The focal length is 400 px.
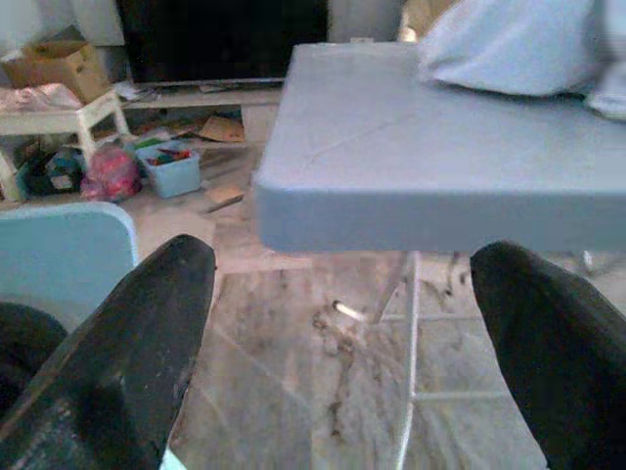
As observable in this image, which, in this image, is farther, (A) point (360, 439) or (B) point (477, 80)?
(A) point (360, 439)

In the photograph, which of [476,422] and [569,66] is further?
[476,422]

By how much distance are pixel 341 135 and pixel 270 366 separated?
80.0cm

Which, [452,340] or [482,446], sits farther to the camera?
[452,340]

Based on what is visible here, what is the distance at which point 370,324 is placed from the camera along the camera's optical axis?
1.06m

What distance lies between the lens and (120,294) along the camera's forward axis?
6.9 centimetres

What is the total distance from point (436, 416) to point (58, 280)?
2.547 ft

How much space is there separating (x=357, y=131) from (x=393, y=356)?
812 mm

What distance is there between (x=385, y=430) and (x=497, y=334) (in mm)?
849

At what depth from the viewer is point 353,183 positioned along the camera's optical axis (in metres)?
0.21

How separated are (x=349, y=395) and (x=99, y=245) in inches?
26.15

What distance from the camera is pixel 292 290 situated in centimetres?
117.8

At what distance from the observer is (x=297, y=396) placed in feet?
2.94

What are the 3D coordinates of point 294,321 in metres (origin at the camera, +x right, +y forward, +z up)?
(-0.045, 1.076, -0.244)

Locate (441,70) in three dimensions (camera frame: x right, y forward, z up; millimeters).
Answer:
(125, 378, 156)

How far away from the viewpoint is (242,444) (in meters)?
0.81

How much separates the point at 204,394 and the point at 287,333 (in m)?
0.25

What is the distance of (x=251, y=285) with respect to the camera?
120.3 centimetres

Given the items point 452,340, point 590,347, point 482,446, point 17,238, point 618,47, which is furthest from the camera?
point 452,340

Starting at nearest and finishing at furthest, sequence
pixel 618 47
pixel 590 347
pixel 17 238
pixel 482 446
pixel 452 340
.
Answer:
pixel 590 347, pixel 618 47, pixel 17 238, pixel 482 446, pixel 452 340

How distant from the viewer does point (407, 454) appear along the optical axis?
2.604 ft

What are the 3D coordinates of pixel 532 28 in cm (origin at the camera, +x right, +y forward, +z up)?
(18.3, 32.5, 16.8)

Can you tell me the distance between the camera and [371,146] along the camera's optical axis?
0.26 meters
